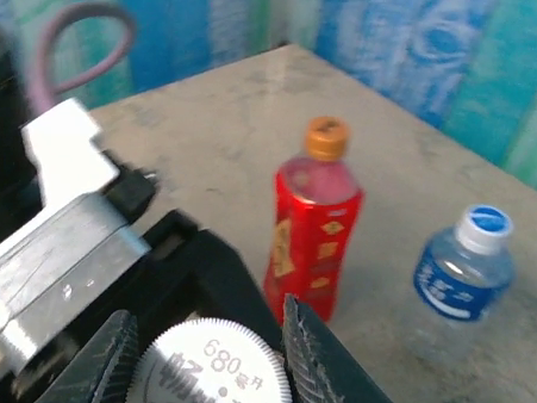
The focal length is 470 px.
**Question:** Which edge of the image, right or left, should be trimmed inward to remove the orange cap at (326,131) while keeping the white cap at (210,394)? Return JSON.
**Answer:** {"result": "right"}

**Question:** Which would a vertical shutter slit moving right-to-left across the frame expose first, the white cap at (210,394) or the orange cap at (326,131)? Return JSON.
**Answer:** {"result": "the orange cap"}

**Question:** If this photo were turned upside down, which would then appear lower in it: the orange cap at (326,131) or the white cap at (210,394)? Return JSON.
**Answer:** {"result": "the orange cap"}

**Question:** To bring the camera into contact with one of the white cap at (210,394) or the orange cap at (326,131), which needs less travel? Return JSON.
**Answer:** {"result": "the white cap"}

